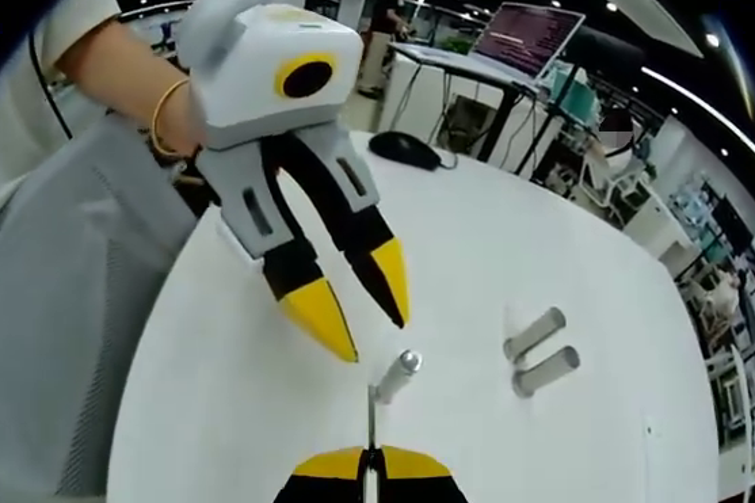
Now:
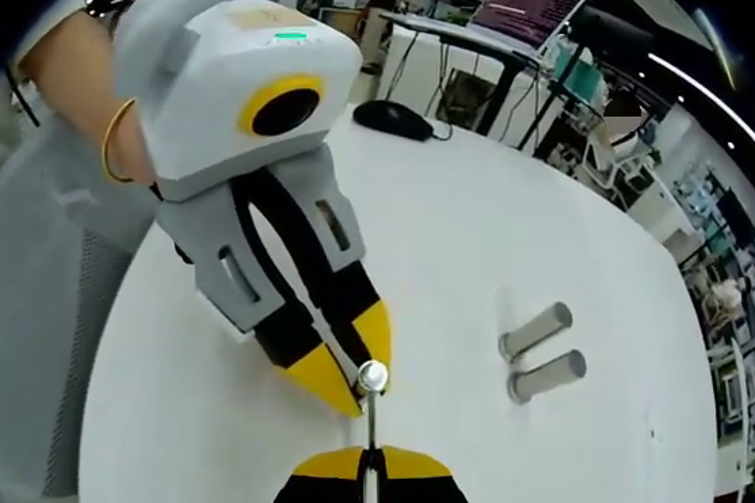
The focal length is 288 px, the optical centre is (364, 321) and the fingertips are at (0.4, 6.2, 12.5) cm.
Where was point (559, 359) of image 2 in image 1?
[555, 355]
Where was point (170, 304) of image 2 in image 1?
[209, 299]
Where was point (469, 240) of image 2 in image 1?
[475, 258]
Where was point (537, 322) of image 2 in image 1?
[536, 325]
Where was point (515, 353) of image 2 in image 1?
[518, 354]
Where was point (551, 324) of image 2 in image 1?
[547, 326]
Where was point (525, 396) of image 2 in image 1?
[527, 391]
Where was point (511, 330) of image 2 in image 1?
[514, 335]
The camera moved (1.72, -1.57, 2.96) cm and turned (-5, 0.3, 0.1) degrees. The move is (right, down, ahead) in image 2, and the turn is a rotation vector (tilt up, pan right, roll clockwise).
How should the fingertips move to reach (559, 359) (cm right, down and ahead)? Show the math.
In image 1: (555, 355)
Lens distortion: significant, but it mostly cancels in the depth
Without the rotation = (555, 355) rotated by (5, -0.3, -0.1) degrees = (552, 329)
Parallax in y = 329 - 359 = -30 px
Pixels from centre = 329 - 321 = 8 px
Depth = (focal length × move down - pixels from centre × move ahead) / parallax = (288 × (-1.57) - 8 × 2.96) / (-30) = (-452.16 - 23.68) / (-30) = -475.84 / (-30) = 15.9 cm
Right of the camera ≈ 13.0 cm
Down from the camera ≈ 2.5 cm
From the fingertips = (right, down, depth) - fingertips = (13.0, 2.5, 15.9) - (0.4, 6.2, 12.5) = (12.6, -3.7, 3.4) cm
Is that point where the fingertips would close? no
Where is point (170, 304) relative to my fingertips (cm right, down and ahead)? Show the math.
In image 1: (209, 299)
Lens distortion: too large to triangulate
Estimated depth ≈ 17.6 cm
Right of the camera ≈ -14.2 cm
Down from the camera ≈ -1.3 cm
From the fingertips = (right, down, depth) - fingertips = (-14.2, -1.3, 17.6) - (0.4, 6.2, 12.5) = (-14.6, -7.5, 5.1) cm
Is that point where the fingertips would close? no
